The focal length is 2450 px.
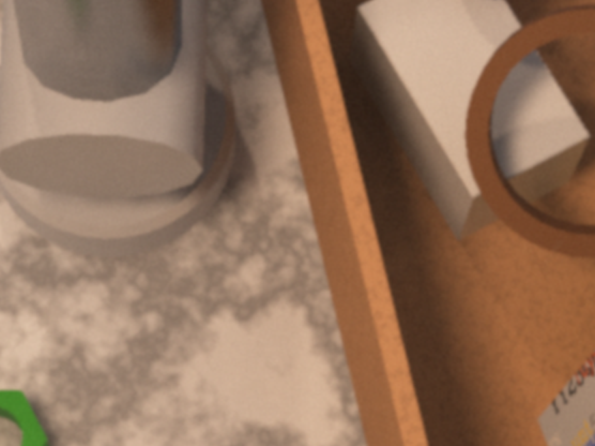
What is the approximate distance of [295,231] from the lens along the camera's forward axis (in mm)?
1011

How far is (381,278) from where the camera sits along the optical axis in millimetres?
882

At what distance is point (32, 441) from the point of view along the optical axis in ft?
3.154

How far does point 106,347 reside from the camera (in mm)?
994

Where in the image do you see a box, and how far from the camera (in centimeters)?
(434, 83), 96.3 centimeters

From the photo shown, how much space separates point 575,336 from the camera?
1000mm

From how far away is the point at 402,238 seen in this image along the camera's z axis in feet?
3.310
